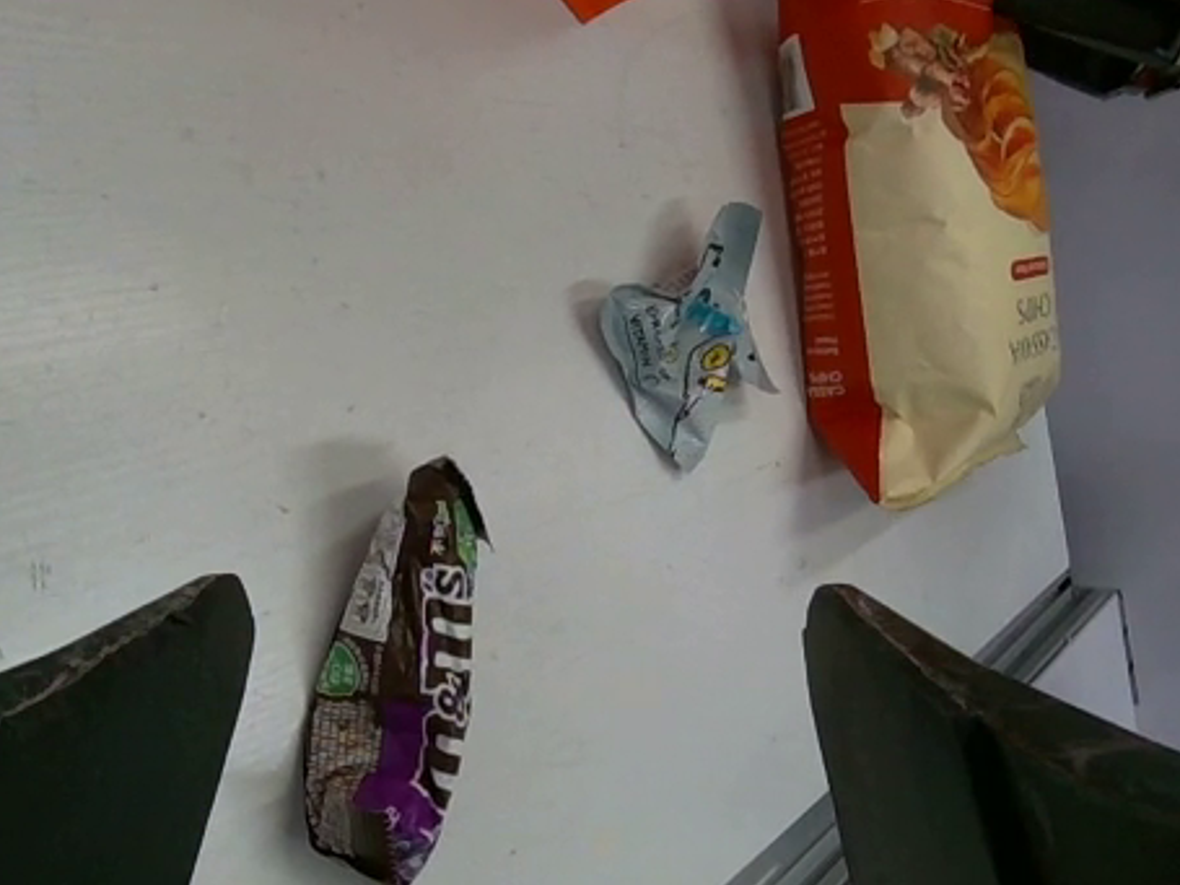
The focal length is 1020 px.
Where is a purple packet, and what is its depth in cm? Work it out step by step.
Position in the image: (390, 694)
Edge pixels: (355, 865), (448, 461)
Size in pixels = sqrt((448 - 355)**2 + (865 - 461)**2) = 415 px
Physical size ~ 10.9 cm
Distance = focal length * physical size / size in pixels = 1020 * 10.9 / 415 = 26.8 cm
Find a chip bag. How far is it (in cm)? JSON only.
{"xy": [908, 149], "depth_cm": 42.2}
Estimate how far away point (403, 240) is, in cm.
32.0
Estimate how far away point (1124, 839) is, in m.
0.065
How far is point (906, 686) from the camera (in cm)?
10.6
